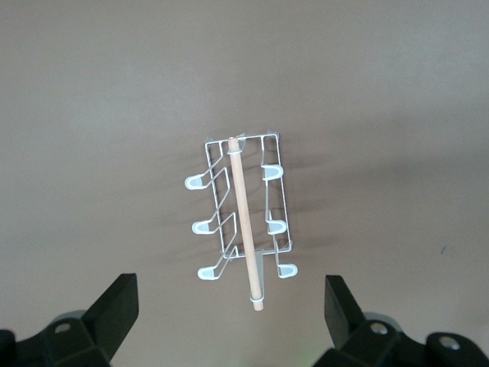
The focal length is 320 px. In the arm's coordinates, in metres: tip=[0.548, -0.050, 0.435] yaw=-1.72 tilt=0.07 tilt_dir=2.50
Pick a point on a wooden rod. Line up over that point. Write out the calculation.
Wooden rod: at (235, 153)
Where the gripper would land: (253, 171)
Gap right in the image ≈ -0.018 m
Gap up in the image ≈ 0.049 m
Image right, in the arm's axes = (cos(yaw), sin(yaw)) = (cos(-1.72), sin(-1.72)) = (-0.149, -0.989)
Image up, in the arm's axes = (-sin(yaw), cos(yaw)) = (0.989, -0.149)
Move = gap right × image right + gap up × image up = -0.018 × (-0.149, -0.989) + 0.049 × (0.989, -0.149) = (0.051, 0.011) m
New position = tip + move = (0.548, -0.050) + (0.051, 0.011) = (0.599, -0.039) m
Length of the move = √(0.051² + 0.011²) = 0.052 m
Lined up already (within 0.02 m)? 0.052 ≥ 0.02, so no
